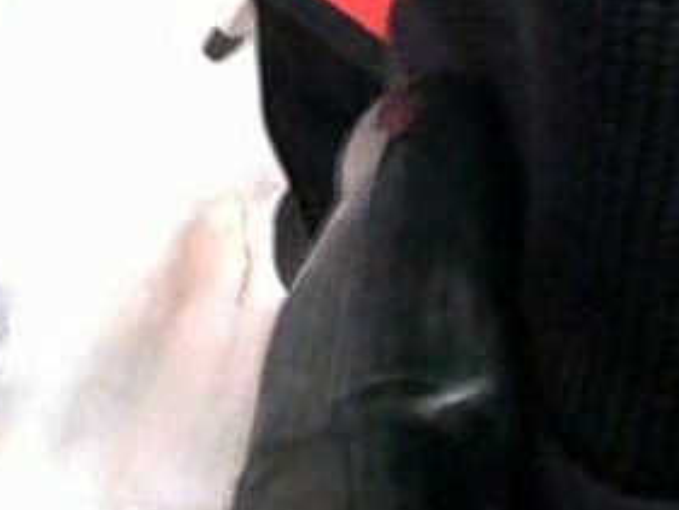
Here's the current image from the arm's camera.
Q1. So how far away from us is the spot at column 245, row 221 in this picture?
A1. Roughly 93 centimetres from the viewpoint.

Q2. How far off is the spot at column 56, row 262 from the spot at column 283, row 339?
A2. 89 centimetres

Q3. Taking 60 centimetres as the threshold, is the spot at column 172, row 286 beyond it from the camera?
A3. Yes

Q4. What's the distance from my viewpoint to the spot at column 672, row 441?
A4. That's 6 centimetres.

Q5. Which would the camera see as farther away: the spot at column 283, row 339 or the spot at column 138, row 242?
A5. The spot at column 138, row 242 is more distant.

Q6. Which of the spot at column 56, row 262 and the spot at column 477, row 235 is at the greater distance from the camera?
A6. The spot at column 56, row 262, I'd say.

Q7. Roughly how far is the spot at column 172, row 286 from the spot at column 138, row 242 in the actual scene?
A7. My estimate is 5 centimetres.

